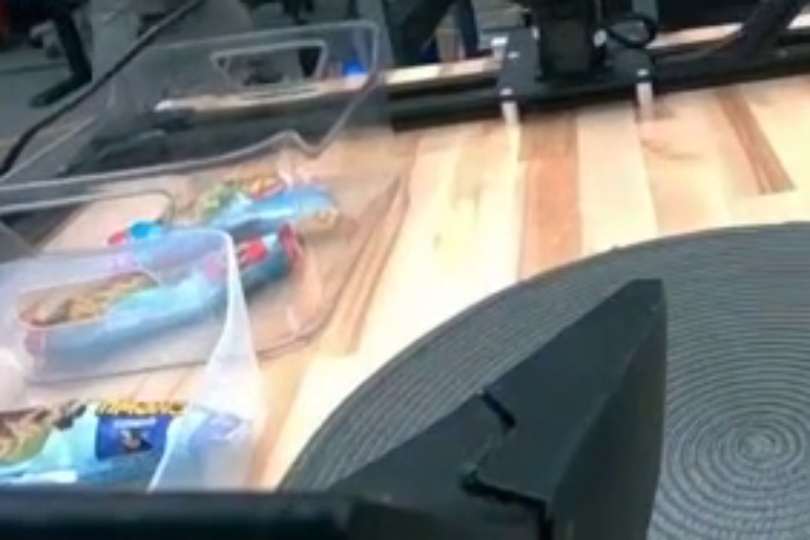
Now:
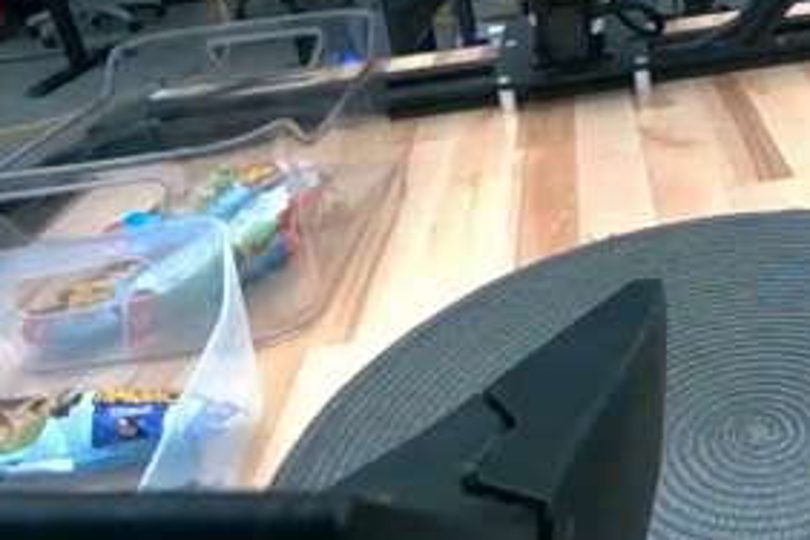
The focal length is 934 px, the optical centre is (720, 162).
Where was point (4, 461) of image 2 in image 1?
[7, 472]
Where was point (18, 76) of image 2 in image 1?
[22, 86]
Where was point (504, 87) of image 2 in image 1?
[506, 99]
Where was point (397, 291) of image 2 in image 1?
[400, 303]
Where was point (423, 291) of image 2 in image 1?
[426, 303]
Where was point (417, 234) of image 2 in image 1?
[420, 245]
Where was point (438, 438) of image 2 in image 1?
on the gripper
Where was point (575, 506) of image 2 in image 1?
on the gripper
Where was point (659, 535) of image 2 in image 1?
out of view
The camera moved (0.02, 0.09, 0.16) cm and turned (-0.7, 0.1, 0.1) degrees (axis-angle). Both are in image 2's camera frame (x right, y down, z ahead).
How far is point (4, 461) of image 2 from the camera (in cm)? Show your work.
In image 1: (7, 472)
Lens distortion: too large to triangulate
Depth by eye: about 34.6 cm
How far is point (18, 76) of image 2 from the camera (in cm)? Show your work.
In image 1: (22, 86)
Lens distortion: too large to triangulate
Depth by eye: about 353.9 cm
